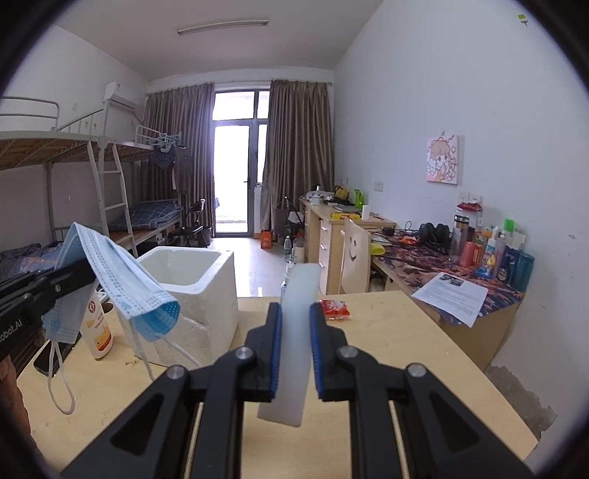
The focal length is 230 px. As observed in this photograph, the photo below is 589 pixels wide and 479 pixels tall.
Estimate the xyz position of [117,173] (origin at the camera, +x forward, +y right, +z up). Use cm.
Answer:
(144.1, -156.4, 68.3)

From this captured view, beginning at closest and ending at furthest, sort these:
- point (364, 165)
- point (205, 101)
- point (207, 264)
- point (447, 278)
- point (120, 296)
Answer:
point (120, 296)
point (207, 264)
point (447, 278)
point (364, 165)
point (205, 101)

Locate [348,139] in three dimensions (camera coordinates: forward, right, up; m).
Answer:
(2.733, 0.716, 1.506)

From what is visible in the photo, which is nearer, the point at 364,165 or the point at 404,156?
the point at 404,156

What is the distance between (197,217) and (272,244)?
3.974 feet

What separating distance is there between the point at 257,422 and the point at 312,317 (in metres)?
0.241

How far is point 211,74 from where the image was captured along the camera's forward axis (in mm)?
2795

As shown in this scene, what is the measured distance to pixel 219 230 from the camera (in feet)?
12.417

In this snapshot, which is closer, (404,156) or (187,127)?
(404,156)

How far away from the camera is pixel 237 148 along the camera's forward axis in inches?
135.42

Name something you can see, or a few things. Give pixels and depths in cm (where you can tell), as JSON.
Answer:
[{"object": "white strip", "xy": [295, 332]}, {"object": "worktop", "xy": [405, 332], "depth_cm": 42.7}]

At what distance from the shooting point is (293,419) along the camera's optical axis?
0.090 metres

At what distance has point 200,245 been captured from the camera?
10.553 feet

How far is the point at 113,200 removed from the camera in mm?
2523

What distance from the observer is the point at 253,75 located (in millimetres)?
2910

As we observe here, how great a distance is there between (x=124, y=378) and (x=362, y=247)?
36.73 inches

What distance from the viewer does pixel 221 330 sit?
328 millimetres

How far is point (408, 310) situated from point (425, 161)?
1208 mm
